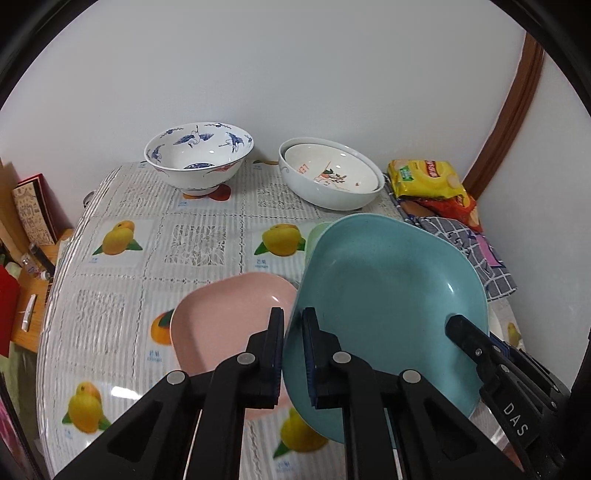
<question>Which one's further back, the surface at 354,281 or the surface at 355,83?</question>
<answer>the surface at 355,83</answer>
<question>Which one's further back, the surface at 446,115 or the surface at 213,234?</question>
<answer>the surface at 446,115</answer>
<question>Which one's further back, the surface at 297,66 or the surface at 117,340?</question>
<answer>the surface at 297,66</answer>
